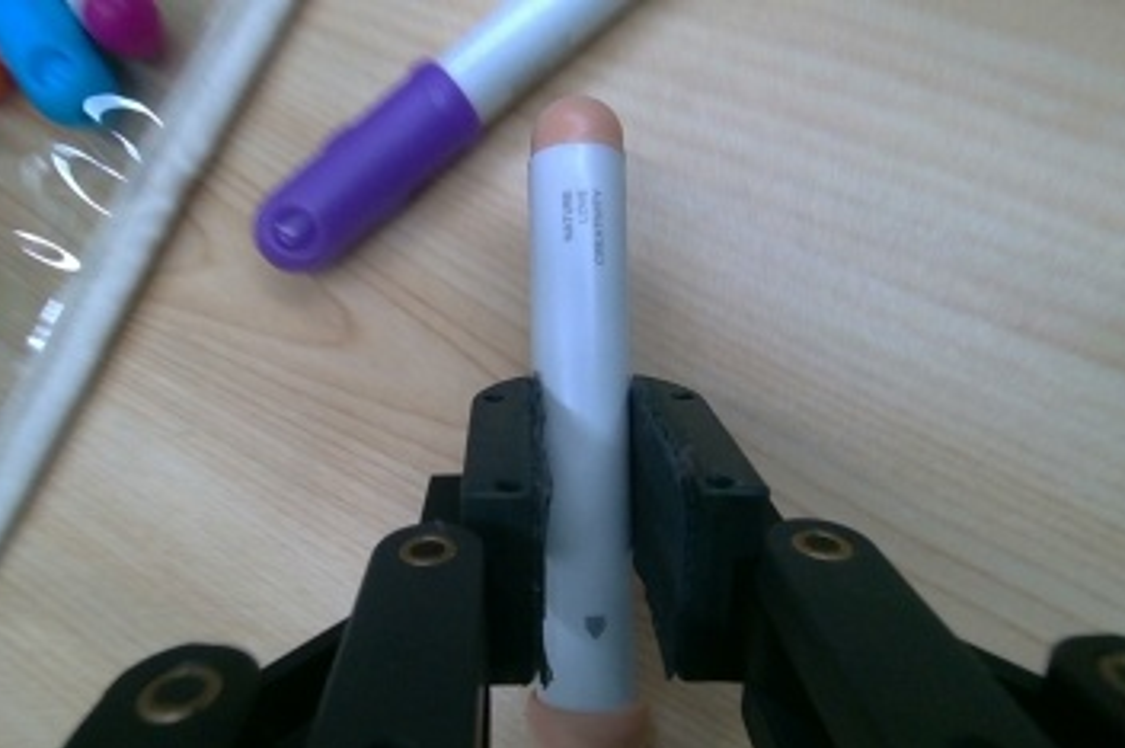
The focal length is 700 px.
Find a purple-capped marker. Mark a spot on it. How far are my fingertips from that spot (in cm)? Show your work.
Where the fingertips would meet: at (577, 437), depth ≈ 11.2 cm
Purple-capped marker: at (381, 158), depth ≈ 12.8 cm
Ahead = object depth − fingertip depth = 12.8 − 11.2 = 1.6 cm
Right of the fingertips ≈ -3.5 cm
Down from the fingertips ≈ -5.0 cm
Straight-line distance = √(ahead² + right² + down²) = √(1.6² + (-3.5)² + (-5.0)²) = 6.3 cm
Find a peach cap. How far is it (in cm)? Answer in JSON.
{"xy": [576, 126], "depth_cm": 9.7}
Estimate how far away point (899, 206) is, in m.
0.127
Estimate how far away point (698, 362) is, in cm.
12.7
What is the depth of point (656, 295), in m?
0.130
